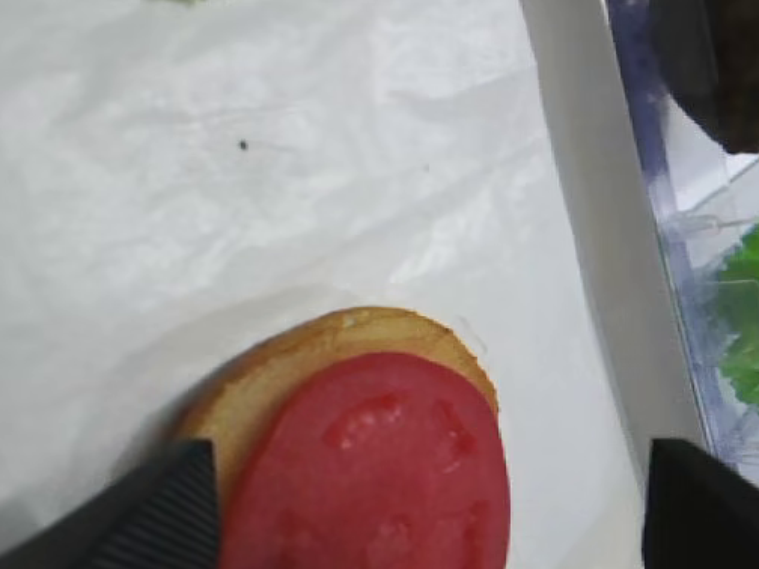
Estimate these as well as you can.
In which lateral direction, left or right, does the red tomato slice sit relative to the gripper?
left
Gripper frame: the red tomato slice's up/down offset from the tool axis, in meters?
down: 0.031 metres
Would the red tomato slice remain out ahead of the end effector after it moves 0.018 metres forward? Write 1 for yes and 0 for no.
1
